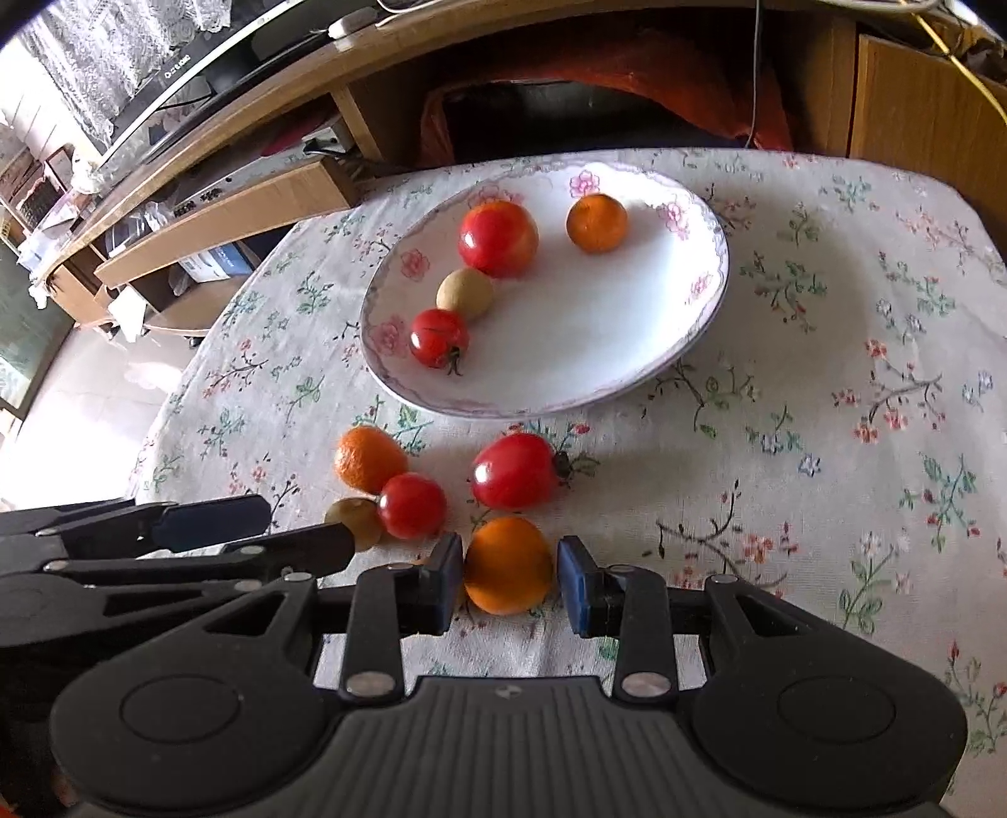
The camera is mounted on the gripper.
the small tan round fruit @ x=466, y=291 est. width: 0.03m
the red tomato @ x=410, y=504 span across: 0.03m
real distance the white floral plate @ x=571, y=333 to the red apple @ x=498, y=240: 0.06m
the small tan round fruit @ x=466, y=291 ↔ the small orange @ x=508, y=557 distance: 0.14m
